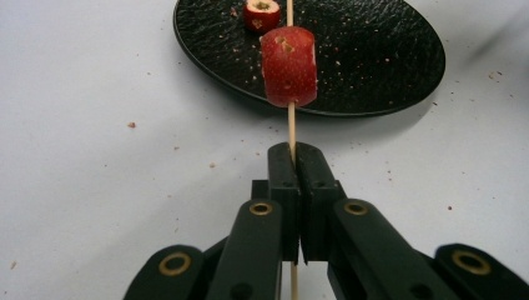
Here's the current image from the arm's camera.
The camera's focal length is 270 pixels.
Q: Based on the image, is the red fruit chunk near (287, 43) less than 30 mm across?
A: Yes
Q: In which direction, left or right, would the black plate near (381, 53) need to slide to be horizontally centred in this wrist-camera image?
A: left
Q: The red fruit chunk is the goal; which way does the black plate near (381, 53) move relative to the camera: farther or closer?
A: closer
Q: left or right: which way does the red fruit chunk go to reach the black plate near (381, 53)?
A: right
